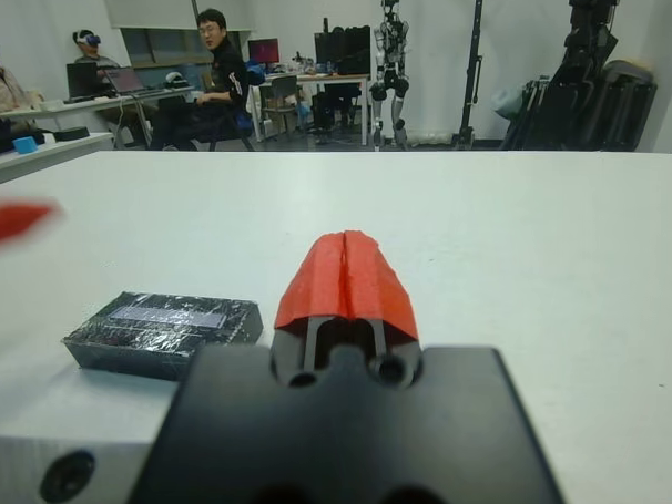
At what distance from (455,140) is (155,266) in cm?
341.0

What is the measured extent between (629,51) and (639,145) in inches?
30.36

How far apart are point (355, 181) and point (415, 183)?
9.1 cm

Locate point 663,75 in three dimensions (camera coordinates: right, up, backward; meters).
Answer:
(2.346, 1.266, -2.312)

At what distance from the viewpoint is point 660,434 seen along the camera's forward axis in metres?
0.154

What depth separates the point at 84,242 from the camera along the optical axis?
39.7 centimetres

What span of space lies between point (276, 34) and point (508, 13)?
2.365 meters

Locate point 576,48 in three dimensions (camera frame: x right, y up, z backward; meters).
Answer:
(1.116, 0.949, -1.548)

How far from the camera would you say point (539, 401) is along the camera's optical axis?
0.176 meters

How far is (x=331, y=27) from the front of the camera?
3.583 metres

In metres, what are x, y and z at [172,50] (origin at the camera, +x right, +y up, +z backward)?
(-1.803, 2.222, -3.781)

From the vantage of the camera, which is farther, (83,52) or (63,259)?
(83,52)

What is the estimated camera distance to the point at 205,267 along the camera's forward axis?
326mm

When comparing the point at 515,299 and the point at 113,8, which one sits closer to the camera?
the point at 515,299

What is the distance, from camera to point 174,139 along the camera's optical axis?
107.13 inches

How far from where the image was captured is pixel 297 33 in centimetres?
372.7

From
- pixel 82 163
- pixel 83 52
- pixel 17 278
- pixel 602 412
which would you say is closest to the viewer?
pixel 602 412

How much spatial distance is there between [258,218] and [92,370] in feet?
0.802

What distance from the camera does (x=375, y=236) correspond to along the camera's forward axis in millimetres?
357

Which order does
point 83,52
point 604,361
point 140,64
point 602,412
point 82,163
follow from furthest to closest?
point 140,64 > point 83,52 > point 82,163 > point 604,361 > point 602,412

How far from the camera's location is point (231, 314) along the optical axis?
22.4 cm

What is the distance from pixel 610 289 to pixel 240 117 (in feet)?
9.157

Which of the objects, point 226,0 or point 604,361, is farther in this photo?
point 226,0
